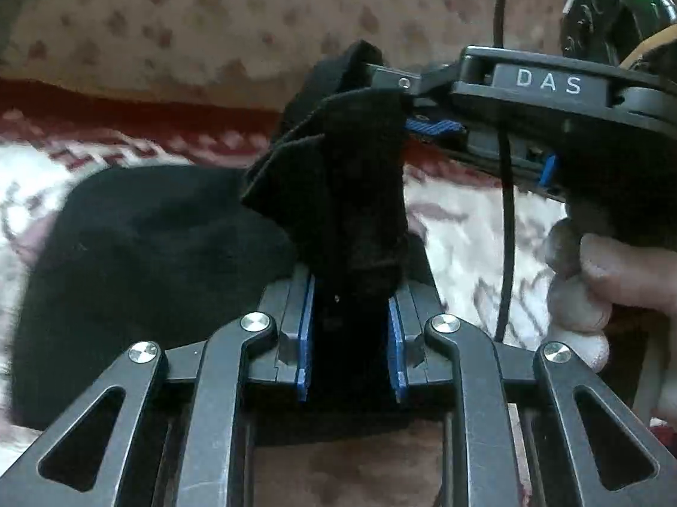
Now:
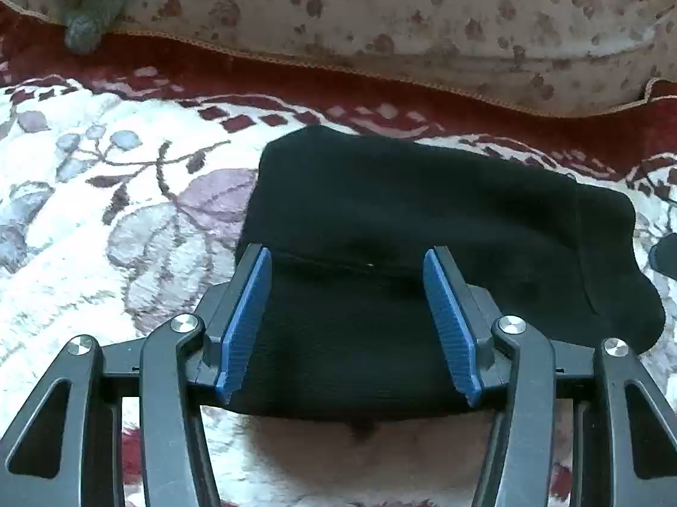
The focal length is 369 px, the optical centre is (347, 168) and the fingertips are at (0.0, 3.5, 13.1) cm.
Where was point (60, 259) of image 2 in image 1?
out of view
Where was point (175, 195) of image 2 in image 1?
[13, 236]
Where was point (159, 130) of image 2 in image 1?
[12, 174]
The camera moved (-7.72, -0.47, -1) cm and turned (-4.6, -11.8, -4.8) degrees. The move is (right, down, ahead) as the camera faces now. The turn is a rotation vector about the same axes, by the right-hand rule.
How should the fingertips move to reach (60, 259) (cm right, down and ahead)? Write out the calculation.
Same point in image 1: out of view, so can't triangulate
Depth ≈ 17.1 cm
Right of the camera ≈ -17.7 cm
Down from the camera ≈ 5.6 cm
From the fingertips = (right, down, depth) - fingertips = (-17.7, 5.6, 17.1) - (0.0, 3.5, 13.1) = (-17.7, 2.1, 4.0) cm
Between the fingers? no
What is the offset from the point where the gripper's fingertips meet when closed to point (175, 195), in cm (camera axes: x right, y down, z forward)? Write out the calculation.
Same point in image 1: (13, 236)
Lens distortion: too large to triangulate
Depth ≈ 23.1 cm
Right of the camera ≈ -11.7 cm
Down from the camera ≈ 1.9 cm
From the fingertips = (right, down, depth) - fingertips = (-11.7, 1.9, 23.1) - (0.0, 3.5, 13.1) = (-11.7, -1.6, 10.0) cm
Between the fingers? no
